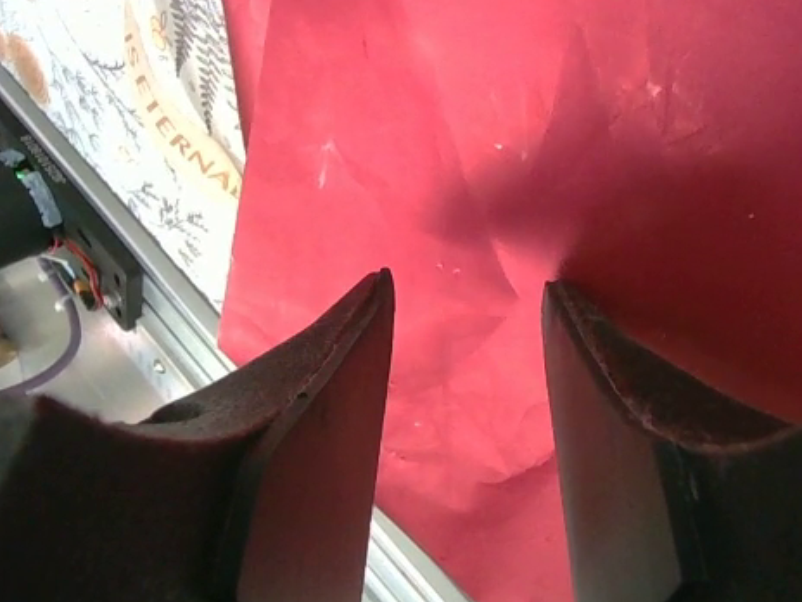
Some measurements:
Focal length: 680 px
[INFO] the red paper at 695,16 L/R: right
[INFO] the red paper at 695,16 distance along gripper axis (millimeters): 16
